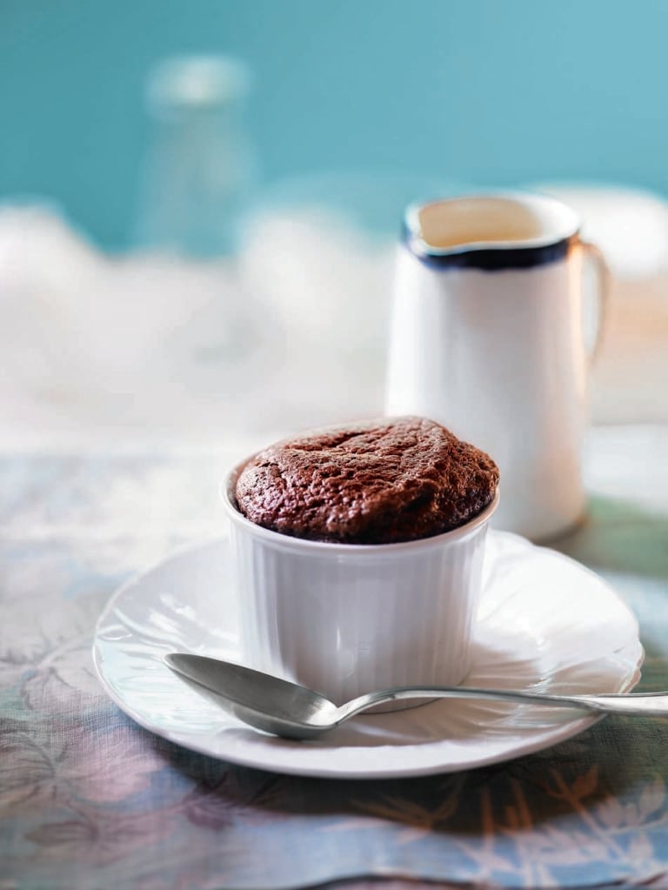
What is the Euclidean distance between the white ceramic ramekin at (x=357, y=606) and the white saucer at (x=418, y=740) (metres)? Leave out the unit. 0.042
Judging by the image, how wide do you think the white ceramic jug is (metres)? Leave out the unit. 0.077
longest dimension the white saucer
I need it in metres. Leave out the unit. 0.163
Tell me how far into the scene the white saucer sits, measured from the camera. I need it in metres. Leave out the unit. 0.434
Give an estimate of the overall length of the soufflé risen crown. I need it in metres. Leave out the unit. 0.078
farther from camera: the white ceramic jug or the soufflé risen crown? white ceramic jug
